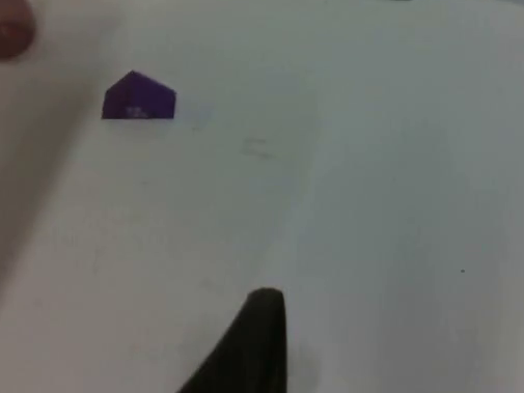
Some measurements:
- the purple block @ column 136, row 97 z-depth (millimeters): 525
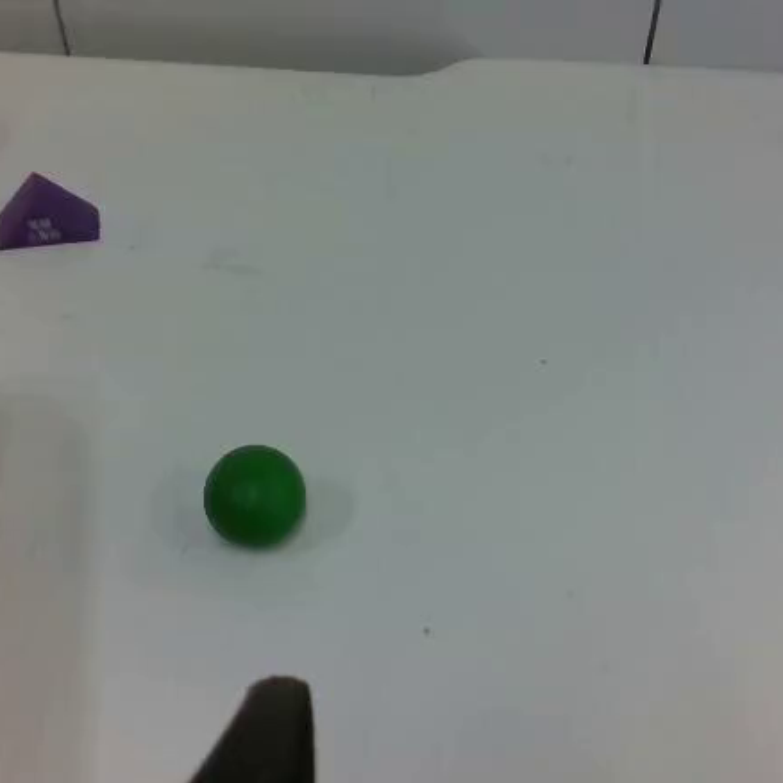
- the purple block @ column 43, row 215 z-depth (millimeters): 617
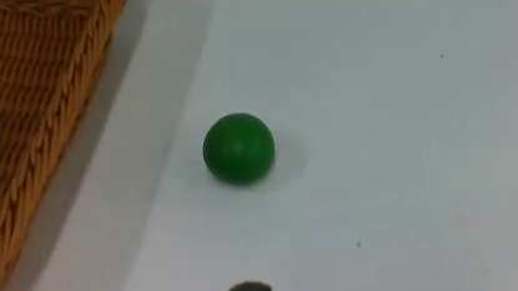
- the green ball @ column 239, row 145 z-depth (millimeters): 457
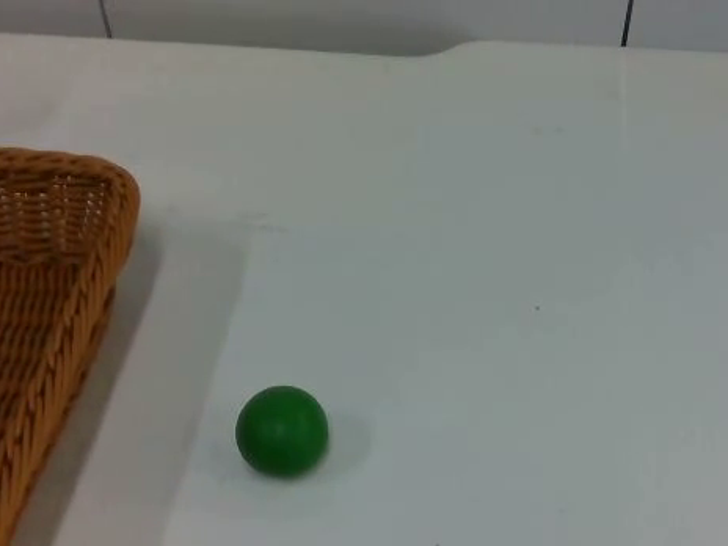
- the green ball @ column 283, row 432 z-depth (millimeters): 451
